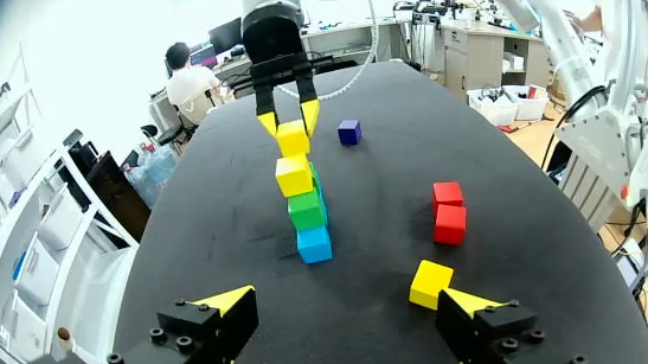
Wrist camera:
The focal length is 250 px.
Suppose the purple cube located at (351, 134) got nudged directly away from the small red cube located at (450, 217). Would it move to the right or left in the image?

left

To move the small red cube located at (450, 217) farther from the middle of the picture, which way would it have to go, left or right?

right

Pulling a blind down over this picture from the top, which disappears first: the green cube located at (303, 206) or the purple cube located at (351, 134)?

the purple cube

